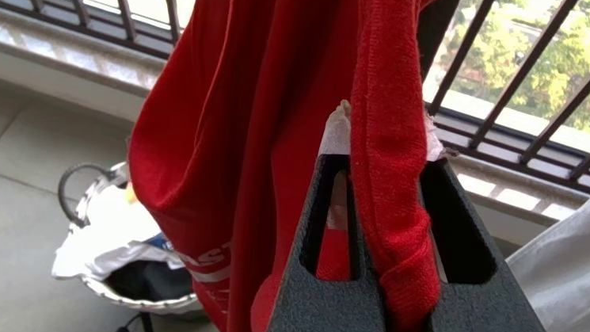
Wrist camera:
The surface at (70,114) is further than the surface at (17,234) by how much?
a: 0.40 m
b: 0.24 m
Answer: b
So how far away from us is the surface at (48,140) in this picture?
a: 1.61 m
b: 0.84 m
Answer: a
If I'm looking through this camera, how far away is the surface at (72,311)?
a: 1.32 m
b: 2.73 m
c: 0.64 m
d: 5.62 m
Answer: a
